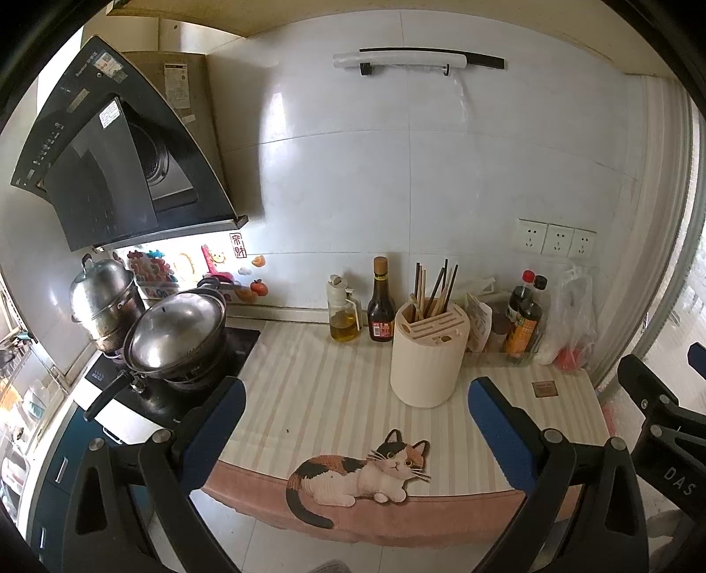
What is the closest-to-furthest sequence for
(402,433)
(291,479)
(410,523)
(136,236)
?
1. (410,523)
2. (291,479)
3. (402,433)
4. (136,236)

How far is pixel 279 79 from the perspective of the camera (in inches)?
16.75

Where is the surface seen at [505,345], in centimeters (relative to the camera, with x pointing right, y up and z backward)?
(35.0, -11.4, -55.2)

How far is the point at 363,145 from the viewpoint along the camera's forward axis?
494 millimetres

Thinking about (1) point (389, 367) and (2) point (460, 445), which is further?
(1) point (389, 367)

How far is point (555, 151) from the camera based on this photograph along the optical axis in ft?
1.342

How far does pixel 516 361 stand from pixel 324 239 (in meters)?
0.539

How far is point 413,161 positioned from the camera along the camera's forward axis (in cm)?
49.7

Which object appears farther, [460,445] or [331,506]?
[460,445]

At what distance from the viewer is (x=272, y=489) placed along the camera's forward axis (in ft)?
1.184

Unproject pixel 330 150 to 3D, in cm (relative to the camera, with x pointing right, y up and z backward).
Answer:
(-5.2, 30.8, -50.7)

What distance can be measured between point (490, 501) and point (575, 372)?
42.5 centimetres

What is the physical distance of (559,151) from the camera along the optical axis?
1.331 ft

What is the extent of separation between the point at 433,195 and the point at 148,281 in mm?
953

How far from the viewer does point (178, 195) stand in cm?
47.7

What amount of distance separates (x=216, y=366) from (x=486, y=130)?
2.680ft

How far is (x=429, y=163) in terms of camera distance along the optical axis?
492 mm
